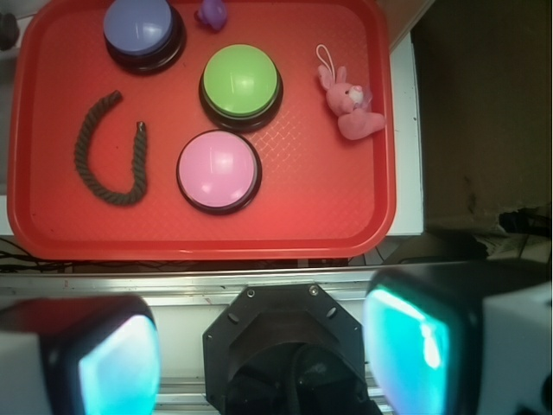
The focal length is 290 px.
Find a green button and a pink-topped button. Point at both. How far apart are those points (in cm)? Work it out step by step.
Green button: at (243, 79), depth ≈ 26.7 cm
Pink-topped button: at (217, 167), depth ≈ 26.7 cm
Difference across the image ≈ 8.7 cm
Depth difference = 26.7 − 26.7 = 0.0 cm
Distance = √(difference across the image² + depth difference²) = √(8.7² + 0.0²) = 8.7 cm
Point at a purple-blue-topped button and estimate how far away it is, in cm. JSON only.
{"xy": [142, 28], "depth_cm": 26.5}
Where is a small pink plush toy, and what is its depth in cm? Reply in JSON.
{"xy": [350, 105], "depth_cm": 27.6}
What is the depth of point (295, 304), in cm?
25.8
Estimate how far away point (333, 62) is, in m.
0.30
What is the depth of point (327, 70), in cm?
29.3
